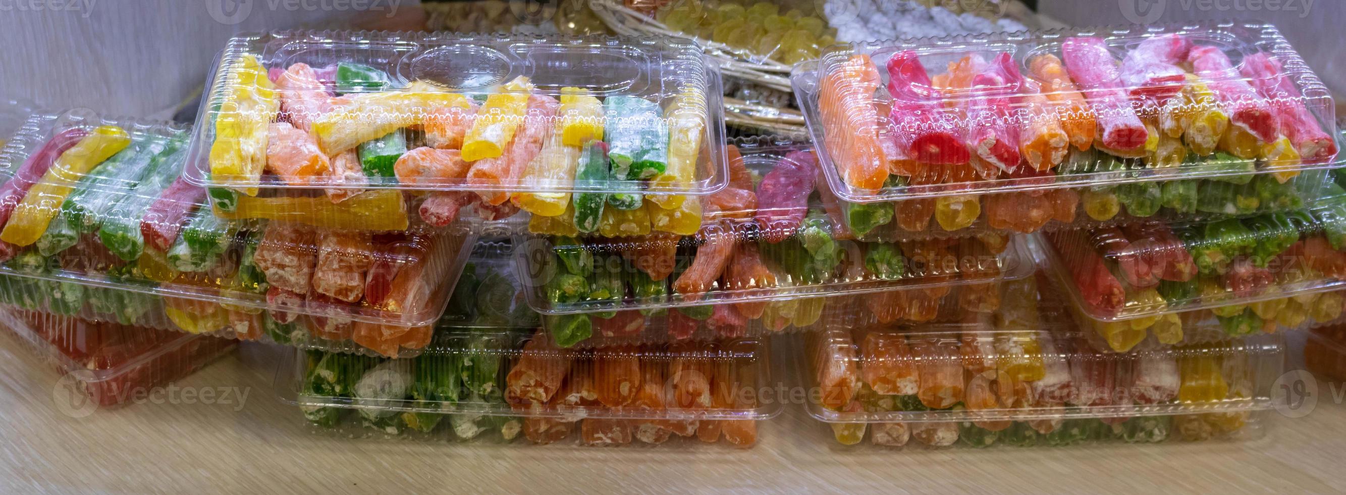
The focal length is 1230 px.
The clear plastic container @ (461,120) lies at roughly 43 centimeters from the camera.
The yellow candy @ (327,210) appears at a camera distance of 42 centimeters.
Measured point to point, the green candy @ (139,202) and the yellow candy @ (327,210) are 8 centimeters apart.
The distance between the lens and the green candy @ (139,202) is 45 centimeters.
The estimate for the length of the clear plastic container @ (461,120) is 18 centimeters.
